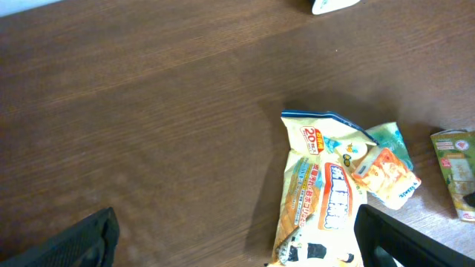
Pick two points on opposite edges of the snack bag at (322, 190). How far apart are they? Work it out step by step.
Actual span ≈ 10.9 cm
Endpoints: (283, 187), (365, 194)
Apparent span = √((365 - 283)² + (194 - 187)²) = 82 px
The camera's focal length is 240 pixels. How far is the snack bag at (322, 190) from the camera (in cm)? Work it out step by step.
Depth = focal length · actual span / apparent span = 240 · 10.9 / 82 = 31.9 cm
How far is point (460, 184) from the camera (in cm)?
34.4
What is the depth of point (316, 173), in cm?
30.7
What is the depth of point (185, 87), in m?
0.353
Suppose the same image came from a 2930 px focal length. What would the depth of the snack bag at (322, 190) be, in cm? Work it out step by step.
Depth = focal length · actual span / apparent span = 2930 · 10.9 / 82 = 389.5 cm
